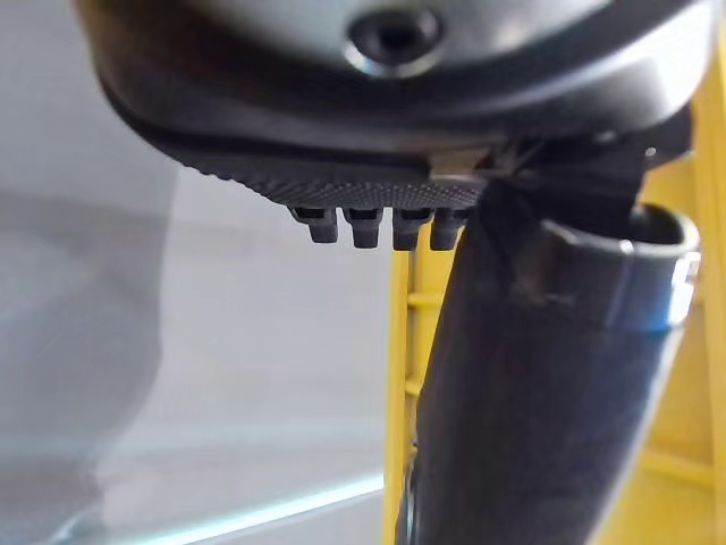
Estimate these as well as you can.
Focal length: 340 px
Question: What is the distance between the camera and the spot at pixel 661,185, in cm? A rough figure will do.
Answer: 15

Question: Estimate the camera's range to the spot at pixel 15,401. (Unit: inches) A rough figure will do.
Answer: 8

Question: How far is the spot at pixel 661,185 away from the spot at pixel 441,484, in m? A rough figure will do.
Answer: 0.16

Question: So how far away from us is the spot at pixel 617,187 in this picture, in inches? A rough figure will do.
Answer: 2

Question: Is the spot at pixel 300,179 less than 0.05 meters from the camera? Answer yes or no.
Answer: no

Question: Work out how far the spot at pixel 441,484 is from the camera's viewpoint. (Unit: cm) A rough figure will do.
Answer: 7

